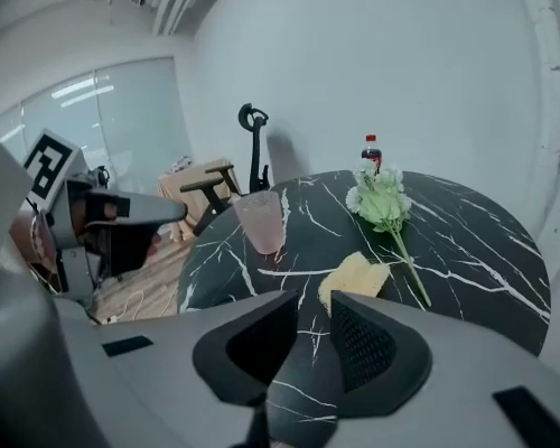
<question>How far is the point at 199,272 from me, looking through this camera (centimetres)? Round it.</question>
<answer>31 centimetres.</answer>
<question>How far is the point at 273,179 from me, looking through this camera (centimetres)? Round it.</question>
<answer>146 centimetres.</answer>
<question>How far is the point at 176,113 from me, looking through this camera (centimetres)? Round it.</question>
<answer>192 centimetres.</answer>
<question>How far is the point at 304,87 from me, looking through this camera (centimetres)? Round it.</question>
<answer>86 centimetres.</answer>
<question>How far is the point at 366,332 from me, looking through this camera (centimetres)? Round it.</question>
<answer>6 centimetres.</answer>
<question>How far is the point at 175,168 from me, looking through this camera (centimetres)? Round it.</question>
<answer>174 centimetres.</answer>
